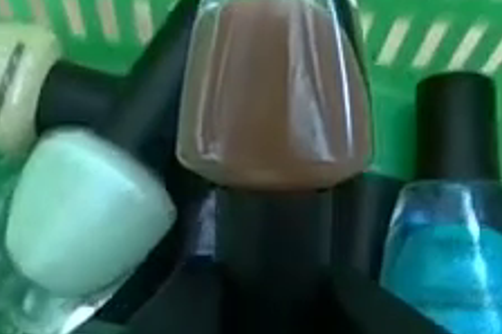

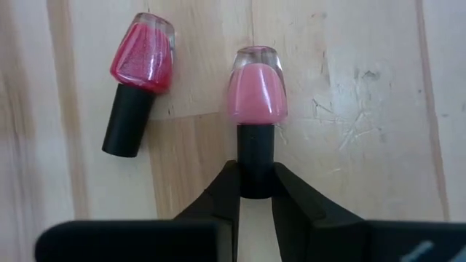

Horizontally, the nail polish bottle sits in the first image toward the right.
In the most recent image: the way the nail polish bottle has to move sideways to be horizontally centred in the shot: right.
